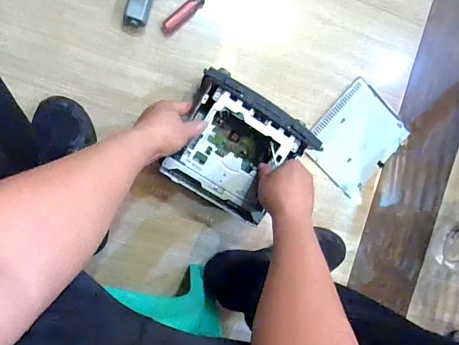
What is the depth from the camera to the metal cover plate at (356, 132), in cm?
71.3
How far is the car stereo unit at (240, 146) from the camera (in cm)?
59.1
